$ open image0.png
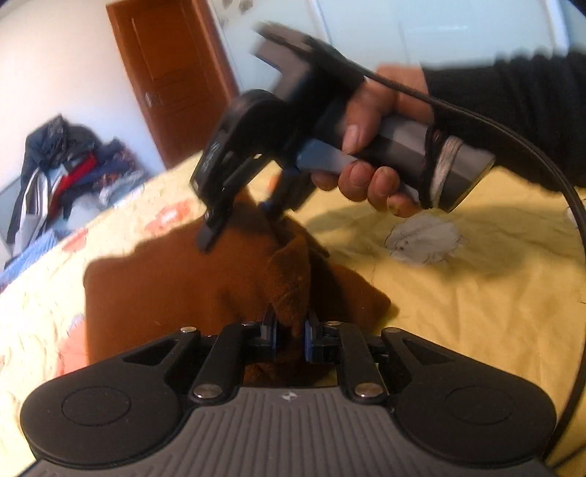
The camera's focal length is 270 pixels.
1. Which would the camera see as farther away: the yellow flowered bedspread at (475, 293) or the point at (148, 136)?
point at (148, 136)
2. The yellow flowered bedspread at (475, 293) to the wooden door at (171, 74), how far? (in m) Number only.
2.688
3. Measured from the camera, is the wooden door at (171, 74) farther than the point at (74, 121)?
Yes.
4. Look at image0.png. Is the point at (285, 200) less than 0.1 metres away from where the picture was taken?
No.
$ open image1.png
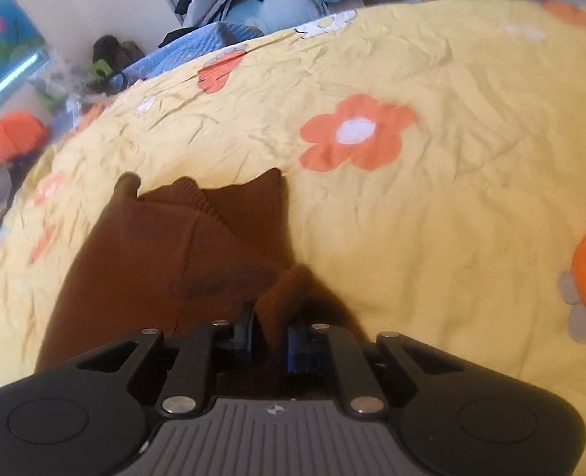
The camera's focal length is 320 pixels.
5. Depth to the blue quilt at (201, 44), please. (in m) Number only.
0.720
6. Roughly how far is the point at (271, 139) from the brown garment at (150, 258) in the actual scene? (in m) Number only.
0.150
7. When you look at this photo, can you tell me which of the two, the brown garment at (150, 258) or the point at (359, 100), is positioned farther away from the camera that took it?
point at (359, 100)
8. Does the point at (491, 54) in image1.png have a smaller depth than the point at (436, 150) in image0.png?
No.
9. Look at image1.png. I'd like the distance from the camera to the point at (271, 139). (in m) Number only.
0.272
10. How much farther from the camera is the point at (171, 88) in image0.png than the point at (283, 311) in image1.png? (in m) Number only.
1.908
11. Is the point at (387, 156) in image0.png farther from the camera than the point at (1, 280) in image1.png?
No.
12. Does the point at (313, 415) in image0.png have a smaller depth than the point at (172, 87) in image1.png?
Yes.
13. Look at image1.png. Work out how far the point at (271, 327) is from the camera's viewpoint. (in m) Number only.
0.125
